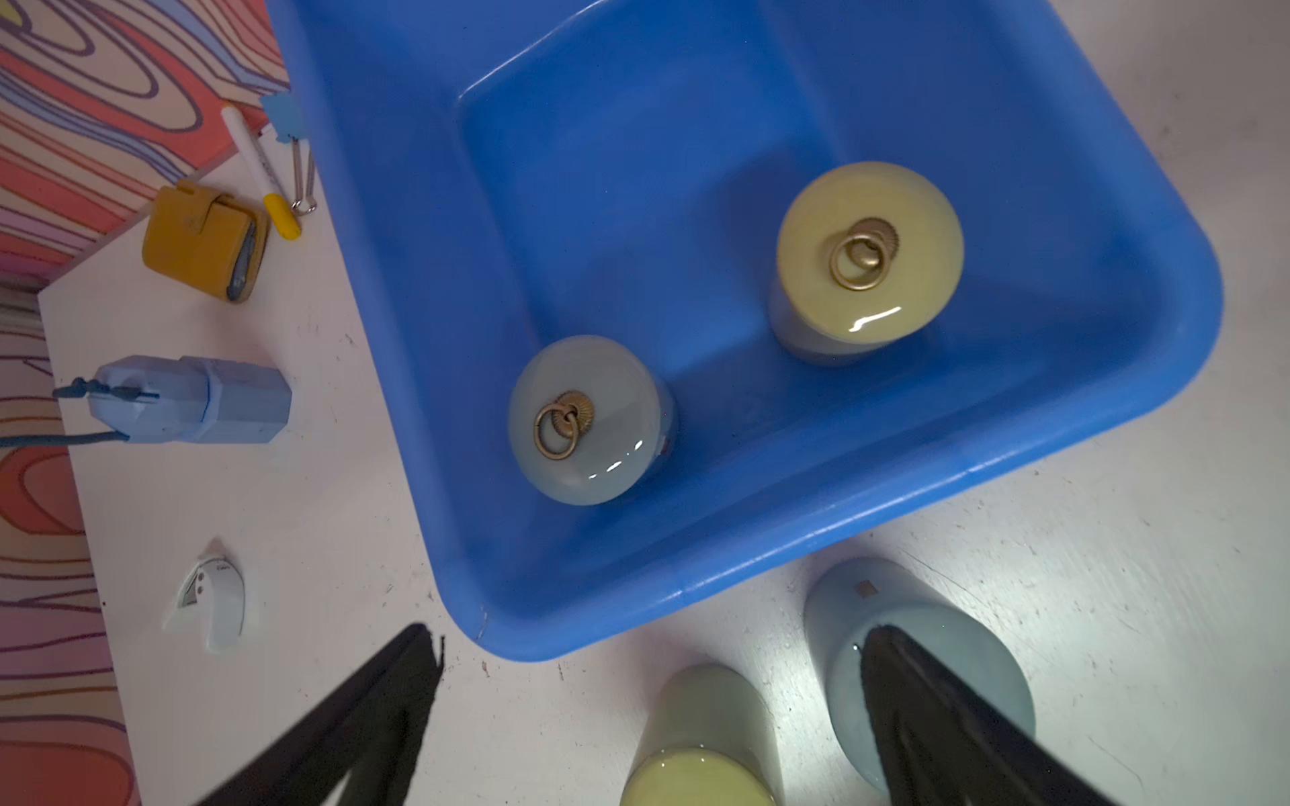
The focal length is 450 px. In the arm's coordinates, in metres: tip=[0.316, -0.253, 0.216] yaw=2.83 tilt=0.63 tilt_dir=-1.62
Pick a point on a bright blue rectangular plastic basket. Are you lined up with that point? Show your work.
Bright blue rectangular plastic basket: pixel (566, 160)
Going straight down, the gripper lands at: (686, 565)
Error right in the picture ≈ -0.099 m
Error up in the picture ≈ 0.249 m
Picture right, in the arm's axes = (cos(yaw), sin(yaw)) = (cos(2.83), sin(2.83)) = (-0.952, 0.307)
Picture up, in the arm's axes = (-sin(yaw), cos(yaw)) = (-0.307, -0.952)
Move = error right × picture right + error up × picture up = -0.099 × (-0.952, 0.307) + 0.249 × (-0.307, -0.952) = (0.018, -0.267) m
Target = tip + move = (0.316, -0.253) + (0.018, -0.267) = (0.334, -0.520) m
Distance to move = √(0.018² + (-0.267)²) = 0.268 m
Lined up (within 0.02 m)? 0.268 ≥ 0.02, so no
